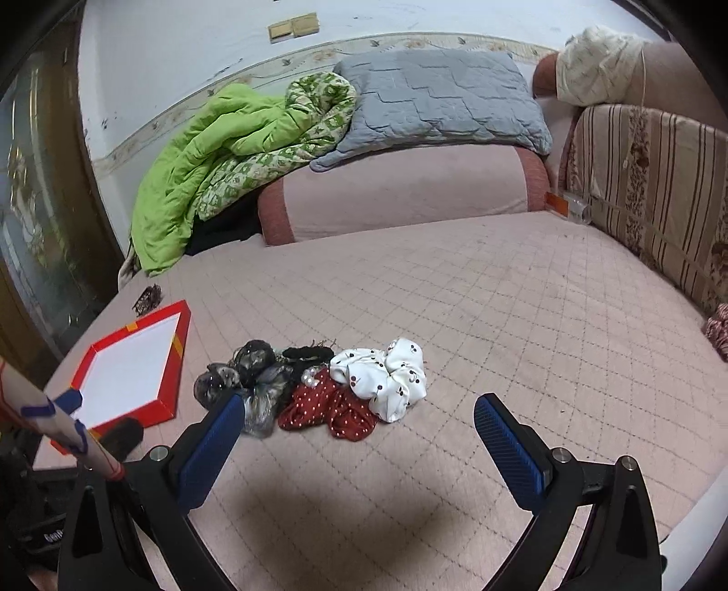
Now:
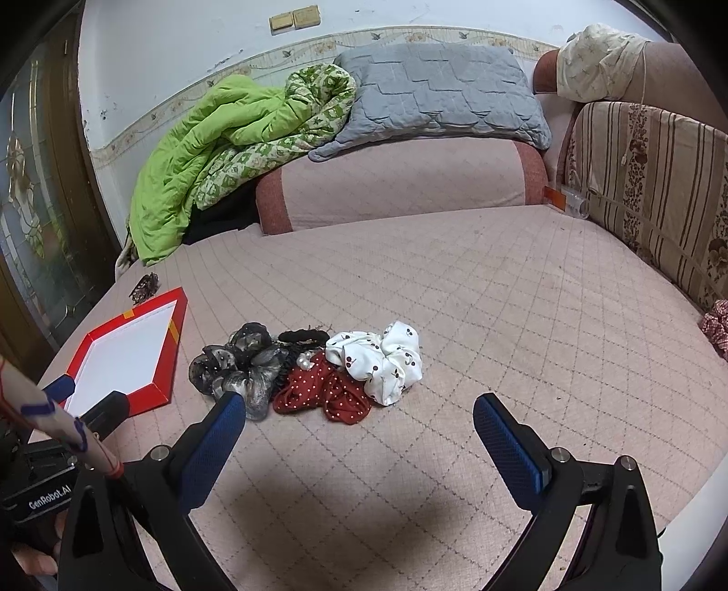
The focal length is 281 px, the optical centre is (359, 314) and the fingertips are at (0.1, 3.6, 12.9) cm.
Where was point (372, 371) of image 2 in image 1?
[376, 390]
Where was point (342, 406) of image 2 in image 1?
[347, 423]
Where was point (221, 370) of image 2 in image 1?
[226, 388]
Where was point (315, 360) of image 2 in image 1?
[319, 377]
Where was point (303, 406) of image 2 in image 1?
[308, 423]
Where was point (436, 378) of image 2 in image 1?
[440, 393]
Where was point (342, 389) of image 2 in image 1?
[347, 407]
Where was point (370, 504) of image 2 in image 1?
[375, 520]
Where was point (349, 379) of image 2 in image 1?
[353, 397]
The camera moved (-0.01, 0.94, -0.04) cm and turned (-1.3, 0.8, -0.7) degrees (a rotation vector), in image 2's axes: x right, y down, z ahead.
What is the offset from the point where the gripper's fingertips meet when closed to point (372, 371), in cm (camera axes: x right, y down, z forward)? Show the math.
In image 1: (376, 390)
Lens distortion: too large to triangulate
Estimated depth: about 19.5 cm
Right of the camera = (x - centre x) * depth / focal length = (372 - 359) * 19.5 / 281 = 0.9 cm
Down from the camera = (y - centre y) * depth / focal length = (371 - 314) * 19.5 / 281 = 4.0 cm
Offset = (right, down, depth) - fingertips = (0.9, 4.0, 19.5) - (0.1, 3.6, 12.9) = (0.8, 0.4, 6.6) cm
Would the fingertips close on that exact spot? no
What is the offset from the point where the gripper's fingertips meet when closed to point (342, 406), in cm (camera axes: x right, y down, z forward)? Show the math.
In image 1: (347, 423)
Lens distortion: too large to triangulate
Estimated depth: about 21.3 cm
Right of the camera: about -1.3 cm
Down from the camera: about 7.3 cm
Offset = (right, down, depth) - fingertips = (-1.3, 7.3, 21.3) - (0.1, 3.6, 12.9) = (-1.4, 3.7, 8.4) cm
Would the fingertips close on that exact spot? no
